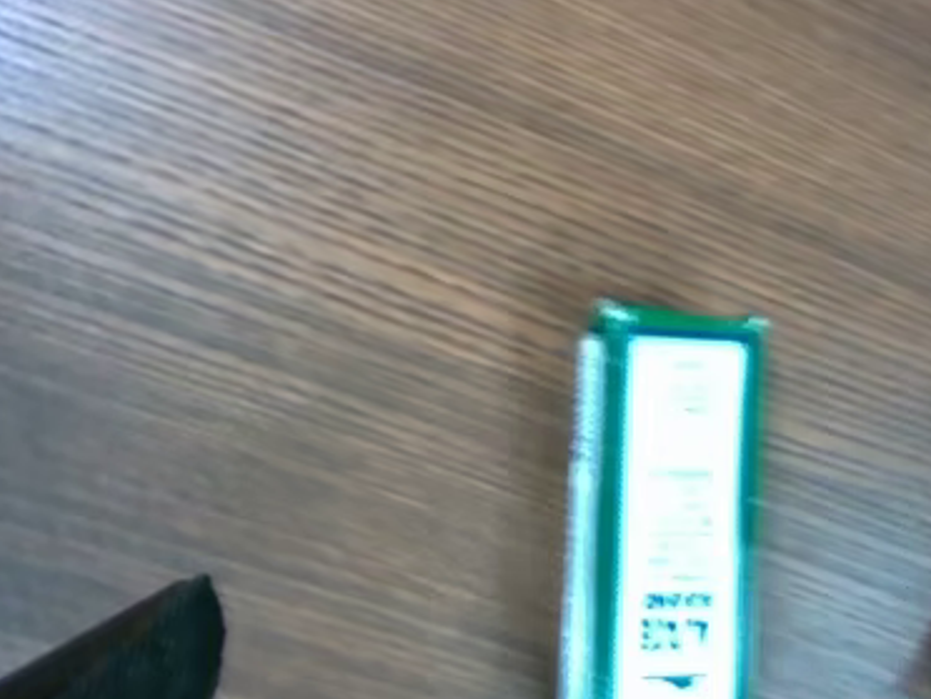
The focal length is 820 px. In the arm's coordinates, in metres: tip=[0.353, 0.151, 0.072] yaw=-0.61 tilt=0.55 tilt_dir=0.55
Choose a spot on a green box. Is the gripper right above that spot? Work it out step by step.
Green box: pixel (656, 610)
Where the gripper would land: (489, 508)
Error right in the image ~ 0.024 m
Error up in the image ~ -0.012 m
Image right, in the arm's axes = (cos(yaw), sin(yaw)) = (cos(-0.61), sin(-0.61)) = (0.820, -0.573)
Image up, in the arm's axes = (-sin(yaw), cos(yaw)) = (0.573, 0.820)
Move = error right * image right + error up * image up = 0.024 * (0.820, -0.573) + (-0.012) * (0.573, 0.820) = (0.013, -0.024) m
Goal = tip + move = (0.353, 0.151) + (0.013, -0.024) = (0.366, 0.127) m
Distance to move = sqrt(0.013**2 + (-0.024)**2) = 0.027 m
Lined up (within 0.02 m)? 0.027 >= 0.02, so no
